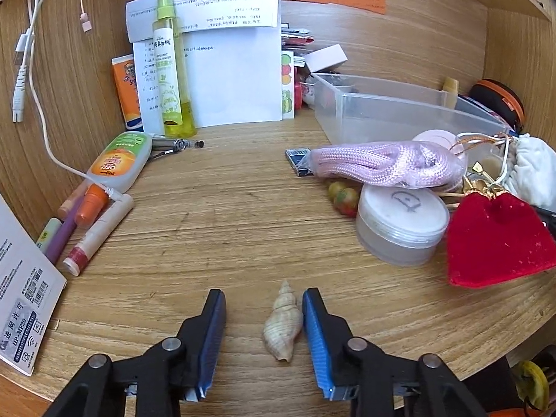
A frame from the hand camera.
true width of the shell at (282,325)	0.016 m
